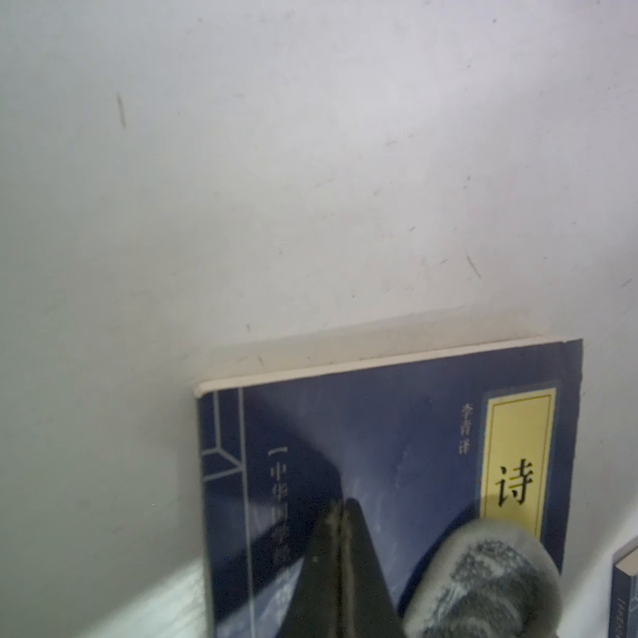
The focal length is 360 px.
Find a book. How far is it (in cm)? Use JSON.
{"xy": [438, 435], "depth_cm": 10.3}
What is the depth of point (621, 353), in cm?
15.6
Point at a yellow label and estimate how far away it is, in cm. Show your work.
Location: (519, 415)
Endpoints: (509, 520), (522, 393)
Size in pixels = √((522 − 509)² + (520 − 393)²) = 128 px
Real size ≈ 4.4 cm
Distance = focal length × real size ÷ size in pixels = 360 × 4.4 ÷ 128 = 12.4 cm
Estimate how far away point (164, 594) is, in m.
0.081
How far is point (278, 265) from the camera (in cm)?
8.3
